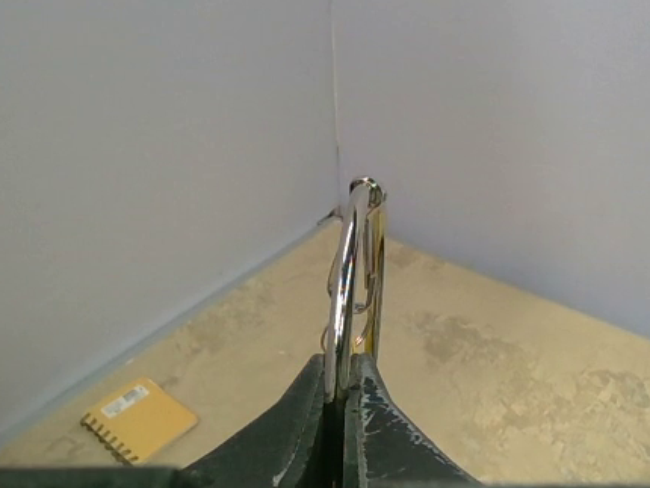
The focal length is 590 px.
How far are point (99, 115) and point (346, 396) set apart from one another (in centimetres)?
62.0

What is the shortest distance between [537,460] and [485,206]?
383mm

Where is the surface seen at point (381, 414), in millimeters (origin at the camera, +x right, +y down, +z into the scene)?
(10, 29, 99)

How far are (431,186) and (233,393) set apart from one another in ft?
1.410

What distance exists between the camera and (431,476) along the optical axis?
0.241 ft

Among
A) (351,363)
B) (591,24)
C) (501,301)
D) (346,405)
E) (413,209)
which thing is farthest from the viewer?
(413,209)

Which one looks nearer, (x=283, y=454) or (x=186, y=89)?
(x=283, y=454)

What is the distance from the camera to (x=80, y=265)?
27.32 inches

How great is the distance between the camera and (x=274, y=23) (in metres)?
0.802

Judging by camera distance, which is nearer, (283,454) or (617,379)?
(283,454)

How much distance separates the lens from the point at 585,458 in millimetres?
576

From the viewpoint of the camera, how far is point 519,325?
749 mm

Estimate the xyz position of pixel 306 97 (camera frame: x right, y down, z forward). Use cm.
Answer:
(-2.7, -21.9, 89.5)

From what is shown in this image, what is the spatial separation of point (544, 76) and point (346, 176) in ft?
1.283

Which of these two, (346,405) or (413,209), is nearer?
(346,405)

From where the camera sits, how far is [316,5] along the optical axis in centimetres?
85.2

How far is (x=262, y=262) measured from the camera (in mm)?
917

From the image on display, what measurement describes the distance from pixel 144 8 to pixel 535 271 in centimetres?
60.4

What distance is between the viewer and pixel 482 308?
0.780 m

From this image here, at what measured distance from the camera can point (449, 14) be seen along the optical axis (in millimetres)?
754

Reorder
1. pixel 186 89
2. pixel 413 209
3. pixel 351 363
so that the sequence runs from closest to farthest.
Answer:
pixel 351 363 < pixel 186 89 < pixel 413 209

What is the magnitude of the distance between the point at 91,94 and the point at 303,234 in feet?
1.391

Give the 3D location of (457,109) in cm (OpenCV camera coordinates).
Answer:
(18.3, -18.5, 80.7)
